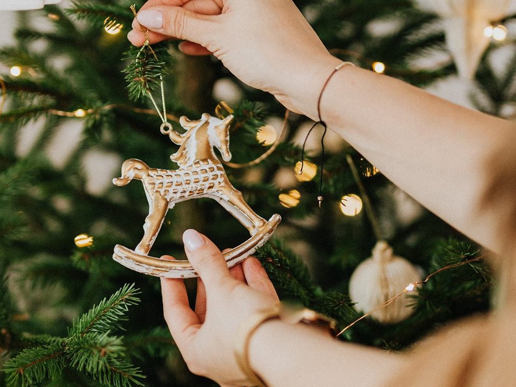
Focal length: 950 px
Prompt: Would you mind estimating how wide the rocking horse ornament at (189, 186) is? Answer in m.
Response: ~0.112m

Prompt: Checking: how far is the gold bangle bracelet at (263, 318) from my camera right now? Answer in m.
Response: ~0.521m

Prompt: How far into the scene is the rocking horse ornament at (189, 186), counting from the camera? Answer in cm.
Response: ~64.8cm

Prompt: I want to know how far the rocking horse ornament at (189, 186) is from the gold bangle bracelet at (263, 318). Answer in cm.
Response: ~15.0cm

